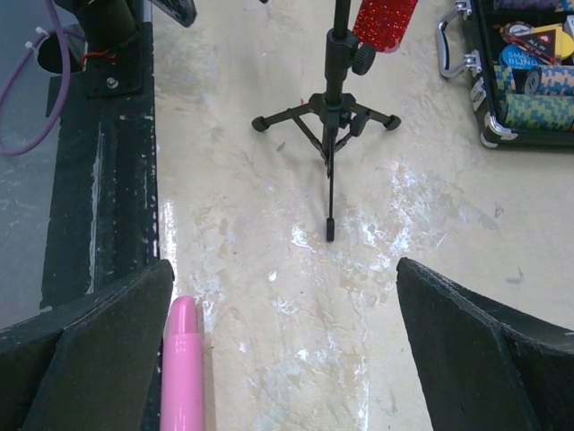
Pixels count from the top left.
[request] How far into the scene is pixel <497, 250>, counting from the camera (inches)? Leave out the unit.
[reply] 14.9
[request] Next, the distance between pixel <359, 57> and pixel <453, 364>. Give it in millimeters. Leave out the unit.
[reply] 235
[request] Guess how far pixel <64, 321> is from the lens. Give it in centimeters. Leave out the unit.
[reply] 8.6
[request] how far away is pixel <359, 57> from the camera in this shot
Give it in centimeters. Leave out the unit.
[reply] 27.8
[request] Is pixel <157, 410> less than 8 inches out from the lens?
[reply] no
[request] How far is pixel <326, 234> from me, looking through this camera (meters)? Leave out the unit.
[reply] 0.391
